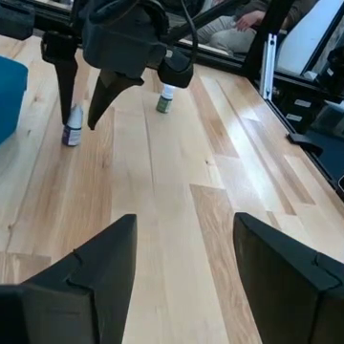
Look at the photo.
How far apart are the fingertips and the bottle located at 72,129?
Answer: 9.9 in.
